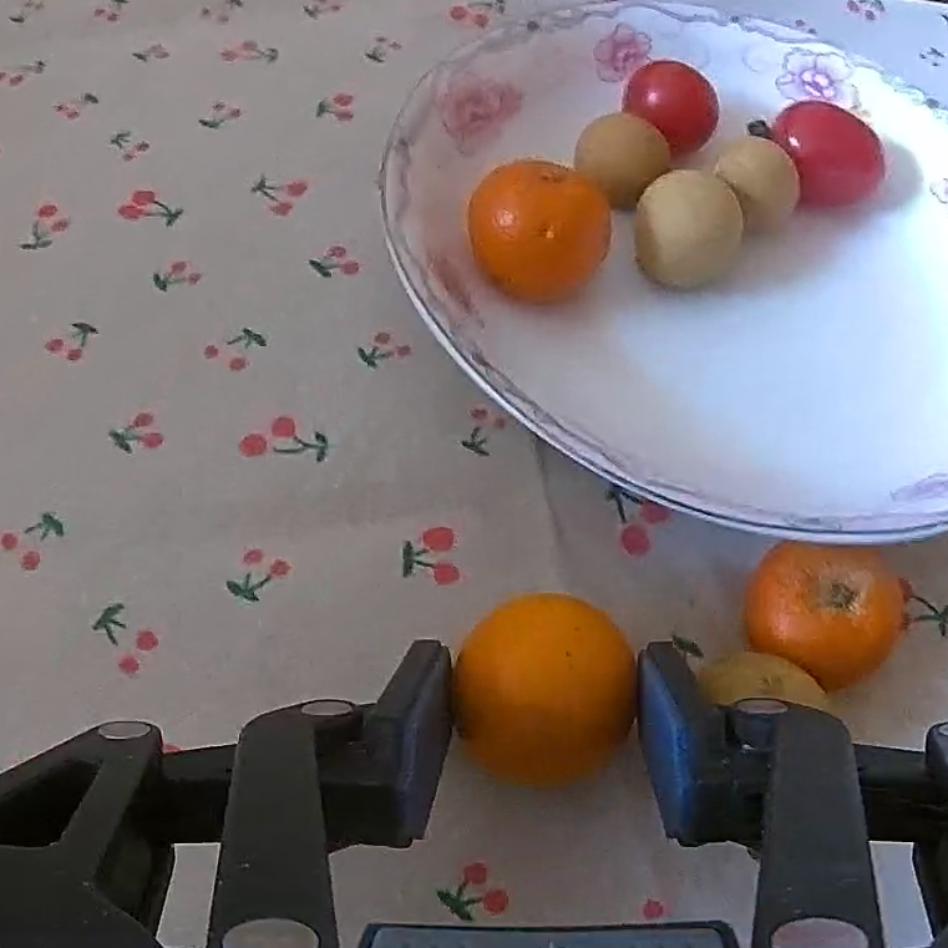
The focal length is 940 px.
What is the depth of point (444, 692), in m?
0.139
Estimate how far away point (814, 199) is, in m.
0.257
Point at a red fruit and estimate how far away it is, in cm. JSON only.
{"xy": [660, 90], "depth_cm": 24.7}
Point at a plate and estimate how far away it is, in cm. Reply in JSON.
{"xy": [888, 371], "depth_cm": 23.4}
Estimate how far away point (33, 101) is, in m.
0.252
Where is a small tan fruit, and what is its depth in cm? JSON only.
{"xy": [688, 214], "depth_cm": 22.2}
